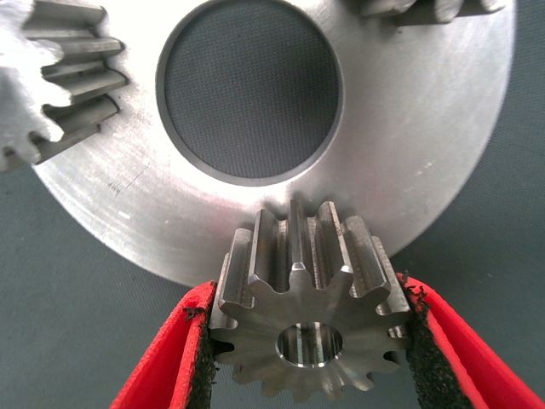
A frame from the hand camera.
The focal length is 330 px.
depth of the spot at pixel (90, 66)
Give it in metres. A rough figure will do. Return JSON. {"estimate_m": 0.08}
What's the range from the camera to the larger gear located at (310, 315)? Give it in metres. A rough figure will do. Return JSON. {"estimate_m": 0.07}
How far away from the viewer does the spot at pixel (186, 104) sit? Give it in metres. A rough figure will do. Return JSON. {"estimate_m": 0.09}
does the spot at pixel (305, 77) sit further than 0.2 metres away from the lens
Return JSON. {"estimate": false}
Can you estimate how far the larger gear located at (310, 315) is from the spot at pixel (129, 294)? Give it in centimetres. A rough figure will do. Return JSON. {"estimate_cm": 8}
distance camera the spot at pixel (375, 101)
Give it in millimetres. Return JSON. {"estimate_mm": 90}
